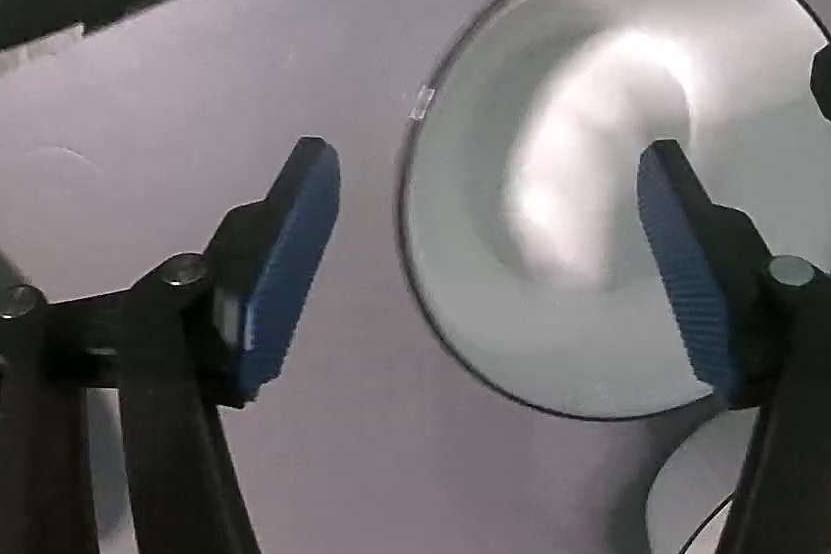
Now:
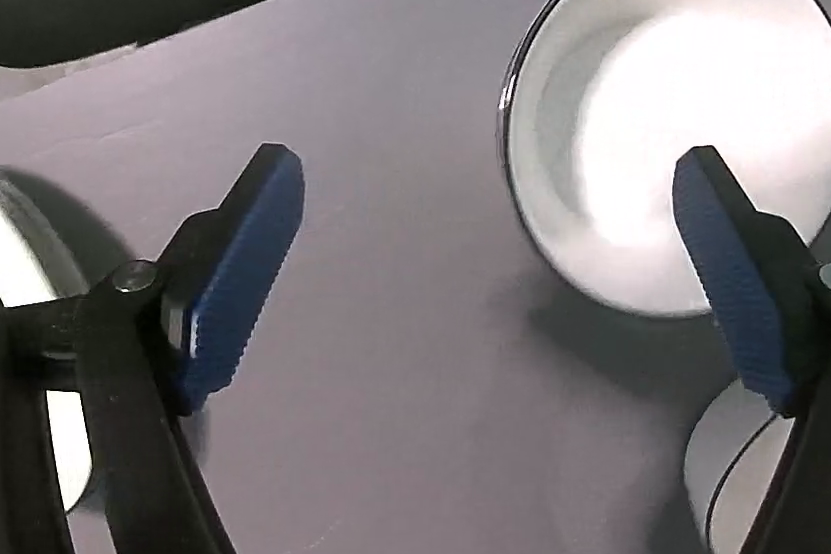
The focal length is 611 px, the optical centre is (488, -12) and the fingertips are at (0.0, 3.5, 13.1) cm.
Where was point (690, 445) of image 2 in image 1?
[652, 495]
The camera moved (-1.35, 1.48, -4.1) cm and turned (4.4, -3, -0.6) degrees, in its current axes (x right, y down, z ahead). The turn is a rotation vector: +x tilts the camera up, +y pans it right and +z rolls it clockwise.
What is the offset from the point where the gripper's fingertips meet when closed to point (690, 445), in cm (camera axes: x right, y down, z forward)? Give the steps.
Same point in image 1: (652, 495)
Lens distortion: too large to triangulate
Estimated depth ≈ 20.6 cm
Right of the camera ≈ 9.1 cm
Down from the camera ≈ 20.4 cm
Offset = (right, down, depth) − fingertips = (9.1, 20.4, 20.6) − (0.0, 3.5, 13.1) = (9.1, 16.9, 7.5) cm
Is that point where the fingertips would close? no
